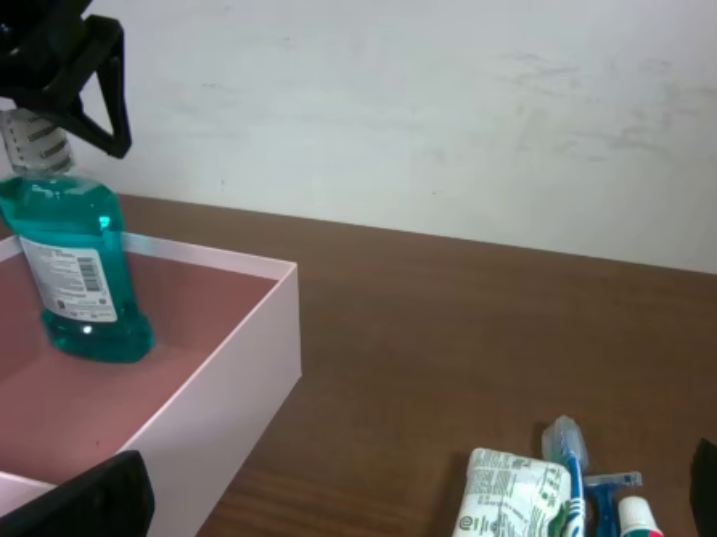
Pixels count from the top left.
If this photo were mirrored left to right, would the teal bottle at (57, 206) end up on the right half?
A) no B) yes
B) yes
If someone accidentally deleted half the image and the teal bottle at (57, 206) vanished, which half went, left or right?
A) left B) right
A) left
